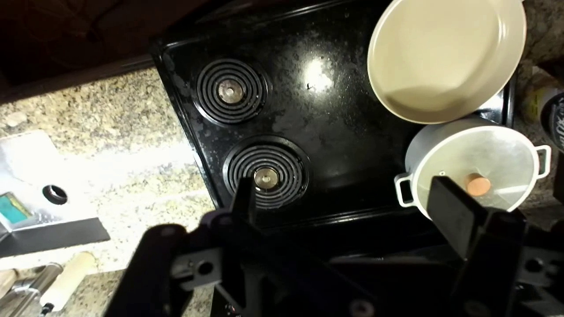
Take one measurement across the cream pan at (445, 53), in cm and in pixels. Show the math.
Actual size: about 28.2 cm
Edges: (367, 62), (519, 62)
Apparent size = 519 - 367 = 152 px
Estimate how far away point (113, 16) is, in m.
1.476
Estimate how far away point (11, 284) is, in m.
1.052
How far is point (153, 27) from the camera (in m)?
1.488
